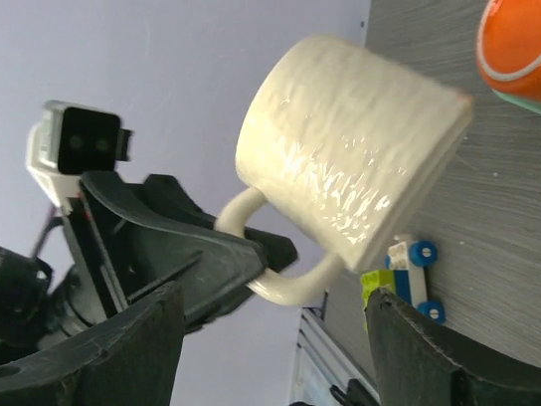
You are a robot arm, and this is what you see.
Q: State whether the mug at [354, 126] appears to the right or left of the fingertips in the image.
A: right
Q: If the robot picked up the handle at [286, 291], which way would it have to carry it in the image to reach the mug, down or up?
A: up
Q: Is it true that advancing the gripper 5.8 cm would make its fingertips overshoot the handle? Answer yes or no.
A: yes
